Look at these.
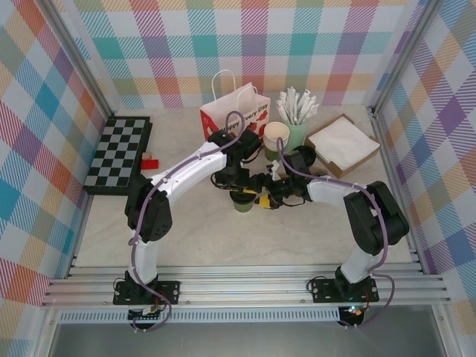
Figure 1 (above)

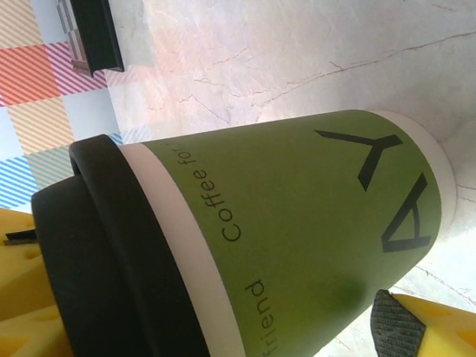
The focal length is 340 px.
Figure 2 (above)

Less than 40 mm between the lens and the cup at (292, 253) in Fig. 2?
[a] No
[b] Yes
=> [a] No
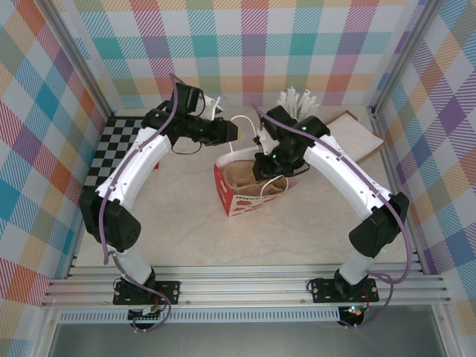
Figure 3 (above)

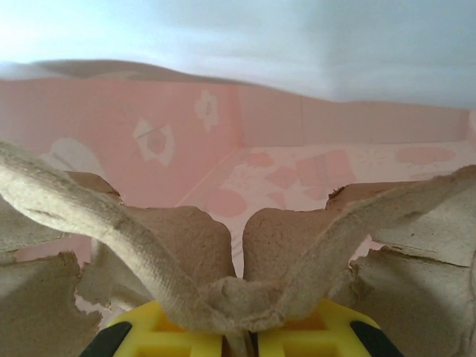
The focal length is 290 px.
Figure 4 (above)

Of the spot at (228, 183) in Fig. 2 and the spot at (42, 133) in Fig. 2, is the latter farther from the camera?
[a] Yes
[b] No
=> [a] Yes
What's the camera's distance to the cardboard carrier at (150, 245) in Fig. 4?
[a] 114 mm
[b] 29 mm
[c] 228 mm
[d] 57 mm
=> [d] 57 mm
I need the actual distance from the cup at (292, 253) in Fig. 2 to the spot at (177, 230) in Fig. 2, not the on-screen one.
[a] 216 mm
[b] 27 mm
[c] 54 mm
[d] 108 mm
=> [b] 27 mm
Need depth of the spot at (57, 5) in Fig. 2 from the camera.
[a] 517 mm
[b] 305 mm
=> [a] 517 mm
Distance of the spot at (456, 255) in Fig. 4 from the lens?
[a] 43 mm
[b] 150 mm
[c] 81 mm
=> [c] 81 mm
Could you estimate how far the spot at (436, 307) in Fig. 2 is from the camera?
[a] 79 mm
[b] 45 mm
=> [a] 79 mm
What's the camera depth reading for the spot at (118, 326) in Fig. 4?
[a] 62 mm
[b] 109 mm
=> [a] 62 mm
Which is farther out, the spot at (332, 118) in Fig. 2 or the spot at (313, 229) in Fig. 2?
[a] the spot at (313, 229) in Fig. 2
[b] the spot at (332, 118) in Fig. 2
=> [b] the spot at (332, 118) in Fig. 2
